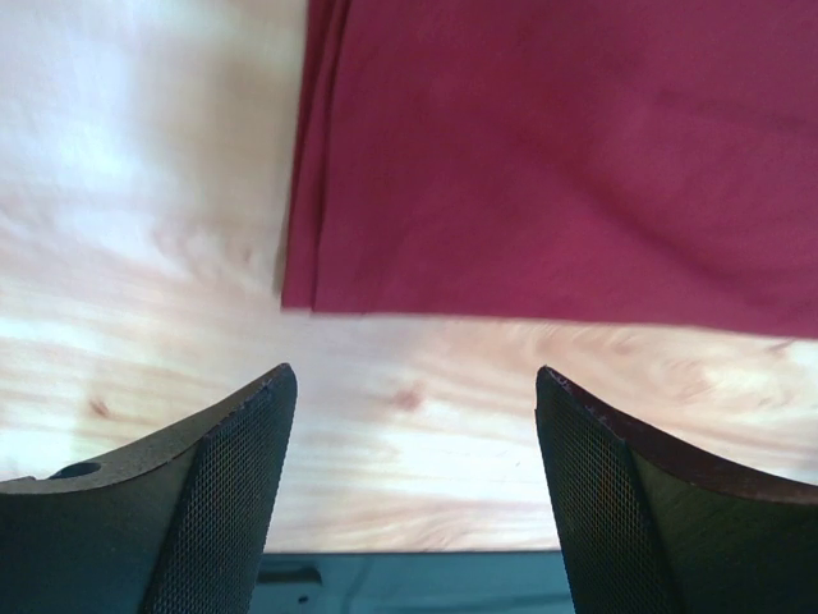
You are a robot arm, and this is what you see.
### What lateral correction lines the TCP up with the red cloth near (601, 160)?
That's 79 mm to the right.

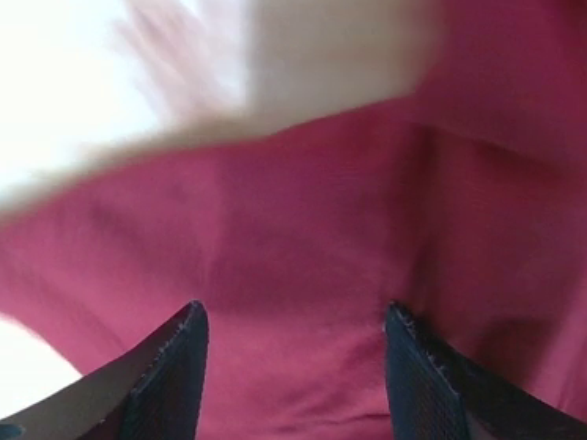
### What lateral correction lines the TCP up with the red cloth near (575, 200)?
That's 53 mm to the right.

